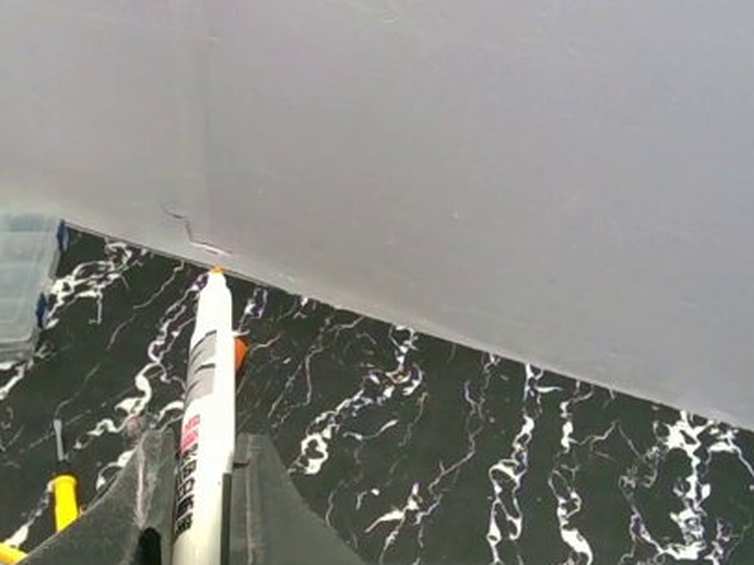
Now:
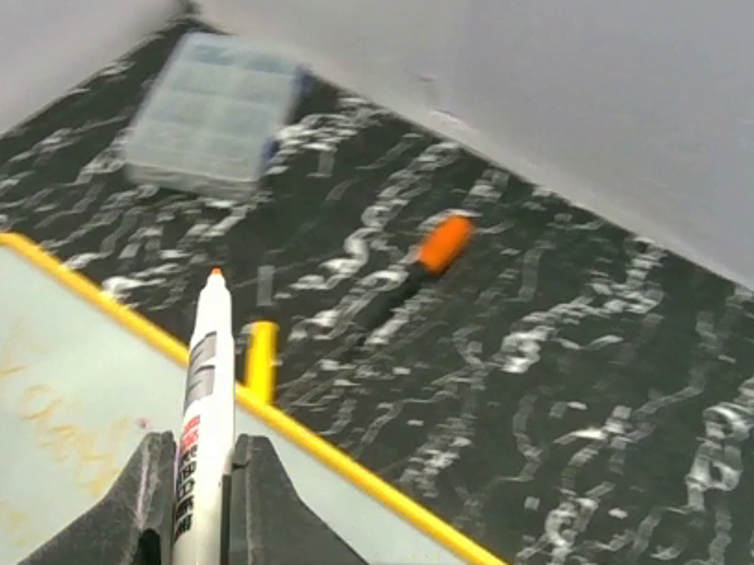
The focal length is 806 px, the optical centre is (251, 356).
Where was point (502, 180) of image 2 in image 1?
[264, 297]
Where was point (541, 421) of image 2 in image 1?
[348, 514]
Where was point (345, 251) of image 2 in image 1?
[137, 388]
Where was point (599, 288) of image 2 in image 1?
[374, 378]
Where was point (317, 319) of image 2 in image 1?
[118, 462]
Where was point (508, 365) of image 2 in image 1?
[308, 468]
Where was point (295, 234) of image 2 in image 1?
[82, 382]
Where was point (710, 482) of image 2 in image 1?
[504, 535]
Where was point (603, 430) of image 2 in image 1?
[405, 510]
